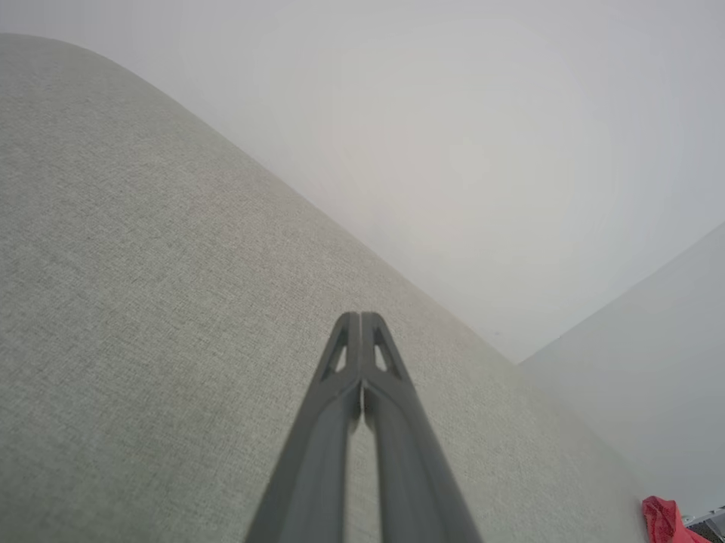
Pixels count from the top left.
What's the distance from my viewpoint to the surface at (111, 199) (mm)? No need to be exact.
about 252 millimeters
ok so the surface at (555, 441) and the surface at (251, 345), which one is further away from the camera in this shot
the surface at (555, 441)
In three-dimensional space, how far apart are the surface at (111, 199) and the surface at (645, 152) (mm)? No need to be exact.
about 703 millimeters
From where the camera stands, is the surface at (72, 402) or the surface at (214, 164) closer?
the surface at (72, 402)
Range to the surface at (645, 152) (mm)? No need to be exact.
about 560 millimeters
